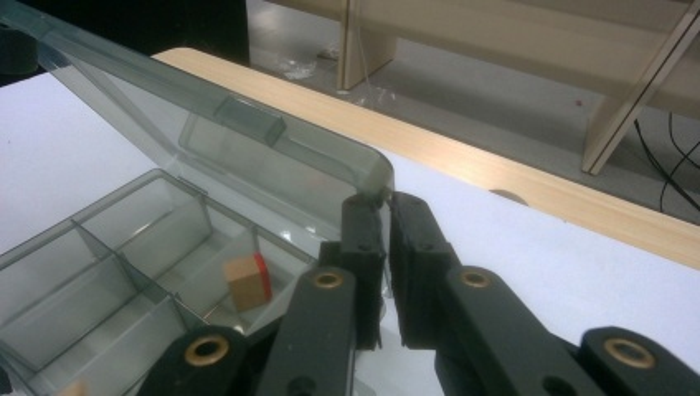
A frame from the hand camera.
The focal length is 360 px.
From where the camera stands, is the block at (248,279) or the surface at (70,175) closer?
The block at (248,279).
distance camera the surface at (575,378)
Give it in centimeters. A rough figure will do.
5 cm.
Pick the farther one: the surface at (535,88) or the surface at (17,126).
The surface at (535,88).
In the actual world, the surface at (588,81) is how far from the block at (248,279) in centimeters? A rough figure will do.
158 cm.
Tell me the distance from the viewpoint to the surface at (588,81). Give it in centimeters. A rough figure will do.
135 cm.
Please report the distance between the lens and the surface at (174,266). Give it in centimeters. A rough figure will do.
25 cm.
